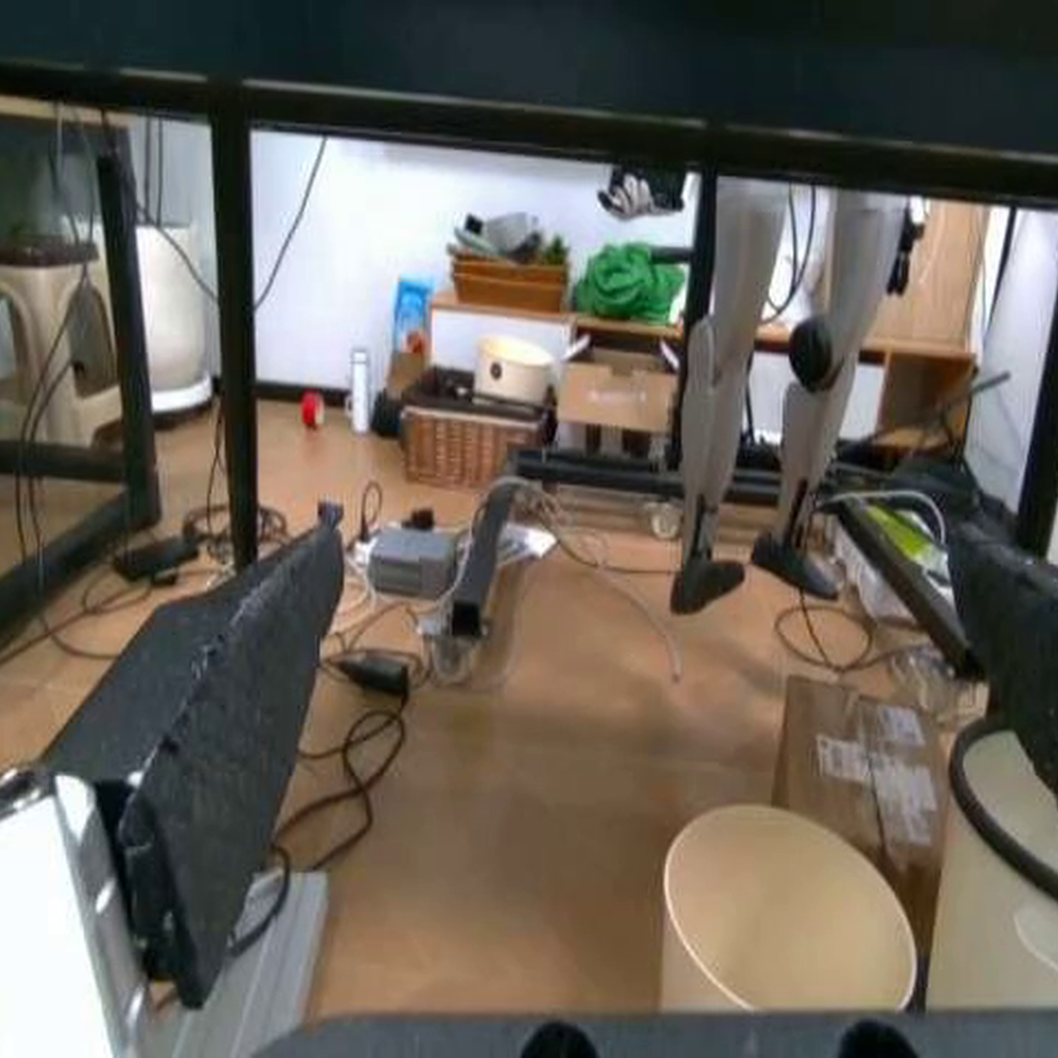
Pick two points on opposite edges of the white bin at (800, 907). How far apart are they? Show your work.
Actual size ≈ 21.8 cm
Edges: (666, 907), (900, 907)
Size in the image = 900 − 666 = 234 px
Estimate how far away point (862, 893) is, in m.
0.694
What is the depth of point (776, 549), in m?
1.402
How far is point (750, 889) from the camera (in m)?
0.754
